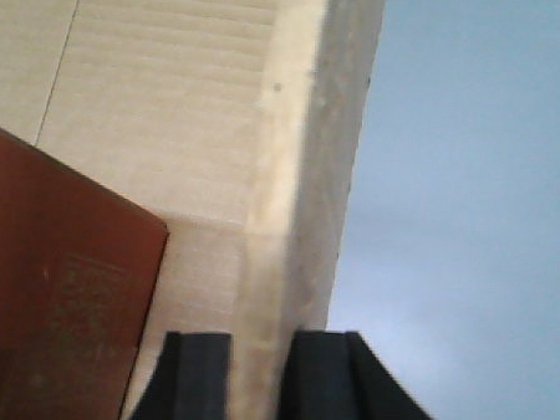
[request] Give me the depth of pixel column 158, row 102. Report lengths in centimetres.
[reply] Approx. 29.9 centimetres
[request] Not the pixel distance, the real one: how far is pixel column 320, row 237 from pixel column 283, row 414? Report lengths in centimetres.
[reply] Approx. 4.7 centimetres
[request] Which is the far one, the red-brown flat sheet or pixel column 244, row 153?
[reply] Pixel column 244, row 153
